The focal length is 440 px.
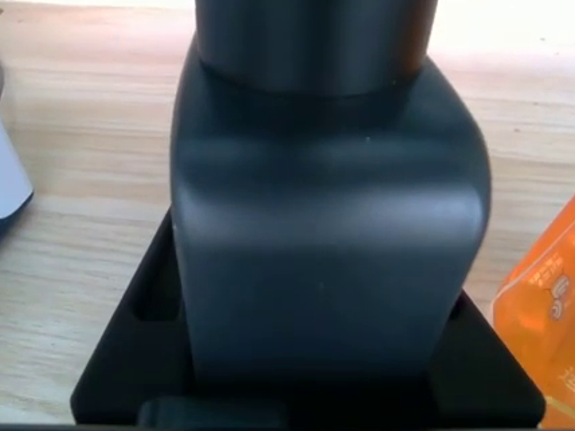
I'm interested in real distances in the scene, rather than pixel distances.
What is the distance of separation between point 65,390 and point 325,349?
4.11 inches

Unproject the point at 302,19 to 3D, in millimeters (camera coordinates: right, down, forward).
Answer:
(2, -22, 49)

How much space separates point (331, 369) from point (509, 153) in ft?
0.671

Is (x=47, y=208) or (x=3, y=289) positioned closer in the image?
(x=3, y=289)

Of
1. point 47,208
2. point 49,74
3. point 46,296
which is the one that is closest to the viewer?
point 46,296

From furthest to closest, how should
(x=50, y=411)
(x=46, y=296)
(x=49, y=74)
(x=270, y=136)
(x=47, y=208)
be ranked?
(x=49, y=74) > (x=47, y=208) > (x=46, y=296) > (x=50, y=411) > (x=270, y=136)

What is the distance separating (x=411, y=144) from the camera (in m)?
0.052

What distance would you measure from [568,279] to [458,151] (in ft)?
0.248

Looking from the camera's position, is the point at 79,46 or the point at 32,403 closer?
the point at 32,403

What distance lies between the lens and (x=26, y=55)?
318 mm

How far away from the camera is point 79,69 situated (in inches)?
11.92

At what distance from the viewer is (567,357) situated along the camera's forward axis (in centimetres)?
10.6

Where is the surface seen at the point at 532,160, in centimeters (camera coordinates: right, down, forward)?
(12.2, -2.8, 23.0)

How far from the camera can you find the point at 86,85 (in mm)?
283

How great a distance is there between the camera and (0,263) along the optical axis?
0.165 m

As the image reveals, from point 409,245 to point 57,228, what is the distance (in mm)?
170

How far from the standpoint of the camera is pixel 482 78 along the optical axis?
0.973ft

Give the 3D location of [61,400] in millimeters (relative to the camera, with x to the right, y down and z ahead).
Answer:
(-68, 56, 127)

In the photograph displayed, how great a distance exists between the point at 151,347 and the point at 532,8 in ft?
1.362

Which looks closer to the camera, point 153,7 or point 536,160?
point 536,160

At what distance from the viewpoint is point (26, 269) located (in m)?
0.163

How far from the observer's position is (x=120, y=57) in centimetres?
32.0
